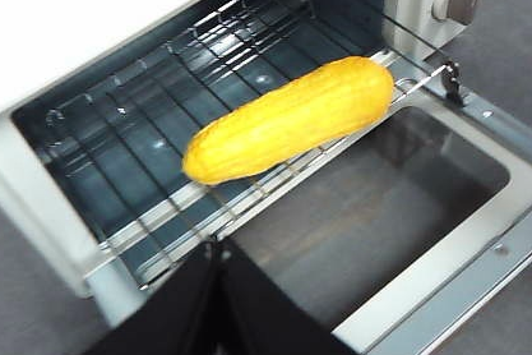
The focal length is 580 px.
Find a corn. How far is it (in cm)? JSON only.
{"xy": [342, 96], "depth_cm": 32.8}
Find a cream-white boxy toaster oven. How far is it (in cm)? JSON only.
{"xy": [89, 3], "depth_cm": 27.9}
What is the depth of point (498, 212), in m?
0.350
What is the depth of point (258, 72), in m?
0.471
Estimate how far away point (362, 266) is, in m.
0.388
